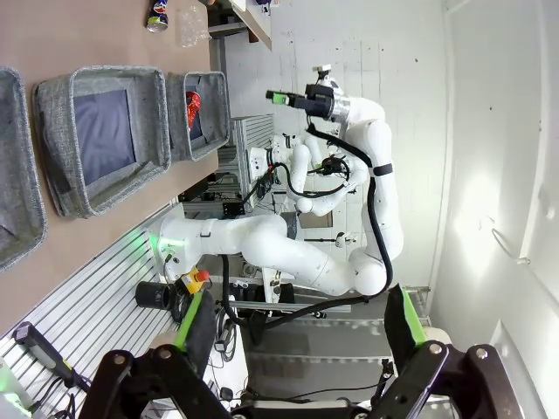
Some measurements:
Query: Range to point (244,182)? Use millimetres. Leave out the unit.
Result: 2091
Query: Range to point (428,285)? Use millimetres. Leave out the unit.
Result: 3986
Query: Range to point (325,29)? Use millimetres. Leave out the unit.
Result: 3177
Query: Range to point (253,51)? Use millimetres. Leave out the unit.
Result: 3401
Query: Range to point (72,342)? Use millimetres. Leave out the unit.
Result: 568
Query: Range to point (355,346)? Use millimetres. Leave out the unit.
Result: 3488
